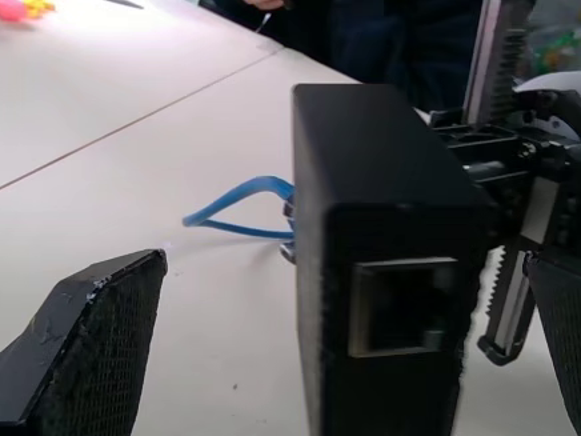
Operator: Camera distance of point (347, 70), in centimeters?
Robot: 76.9 cm
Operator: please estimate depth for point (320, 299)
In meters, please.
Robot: 0.082 m
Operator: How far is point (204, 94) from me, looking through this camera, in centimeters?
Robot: 48.8 cm
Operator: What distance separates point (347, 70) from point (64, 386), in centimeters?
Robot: 75.3 cm
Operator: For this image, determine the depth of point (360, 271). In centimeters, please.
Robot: 8.1 cm
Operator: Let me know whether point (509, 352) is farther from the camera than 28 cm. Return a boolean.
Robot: false
